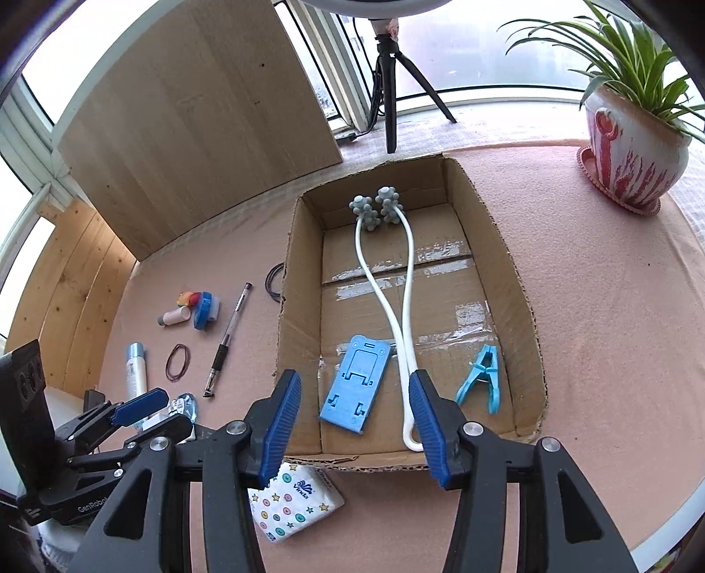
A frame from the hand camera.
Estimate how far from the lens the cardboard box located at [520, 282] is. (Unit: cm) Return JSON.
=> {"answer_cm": 15.2}
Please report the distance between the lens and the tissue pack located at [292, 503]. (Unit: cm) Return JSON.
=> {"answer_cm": 16.5}
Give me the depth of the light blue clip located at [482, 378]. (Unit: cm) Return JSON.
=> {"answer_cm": 18.2}
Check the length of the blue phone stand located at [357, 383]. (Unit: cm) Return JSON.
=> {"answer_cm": 7.6}
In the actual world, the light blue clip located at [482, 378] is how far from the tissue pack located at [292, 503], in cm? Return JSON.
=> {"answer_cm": 17.3}
